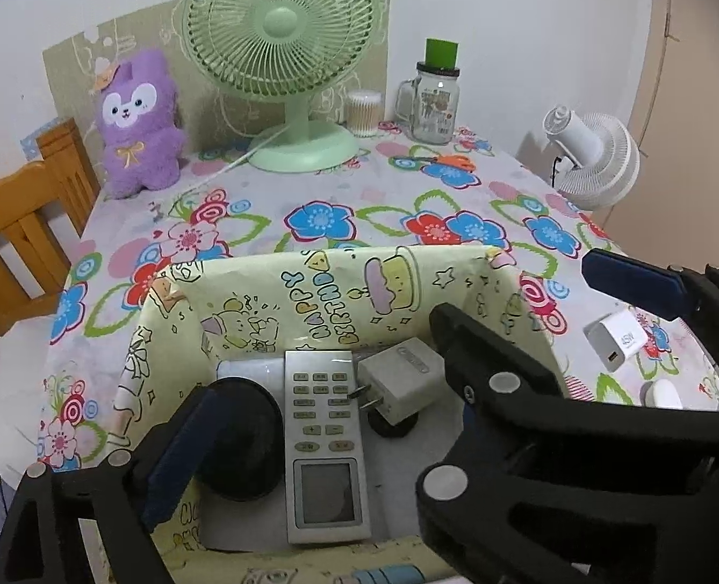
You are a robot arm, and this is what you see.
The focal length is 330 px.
Estimate the real-world distance between the point at (589, 307) and the white plug charger at pixel (402, 389). Report lengths in centimeters. Answer: The actual distance between the point at (589, 307) and the white plug charger at pixel (402, 389) is close to 24.3 cm.
Give me the direct distance from the yellow cartoon-print box at pixel (335, 279) to the white remote control at pixel (324, 440). Report lengths in centimeters. Answer: In the real scene, the yellow cartoon-print box at pixel (335, 279) and the white remote control at pixel (324, 440) are separated by 8.9 cm, point to point.
Estimate the true distance between the point at (63, 360) and the point at (477, 118). Report lengths in centimeters. Answer: A string stretched from the point at (63, 360) to the point at (477, 118) would measure 86.1 cm.
what is distance of the point at (589, 307) to the camera
Report lengths in centimeters. Answer: The point at (589, 307) has a depth from the camera of 28.3 cm.
What's the depth to the white plug charger at pixel (402, 389), in centimeters? Answer: From the viewpoint of this photo, the white plug charger at pixel (402, 389) is 17.7 cm away.
Tell me how far into the scene the yellow cartoon-print box at pixel (335, 279) sits, measured from the camera. Report lengths in centimeters. Answer: By my estimate, the yellow cartoon-print box at pixel (335, 279) is 17.5 cm from the camera.
What distance separates the point at (225, 290) from the camera, in centimeters? Answer: The point at (225, 290) has a depth from the camera of 16.7 cm.
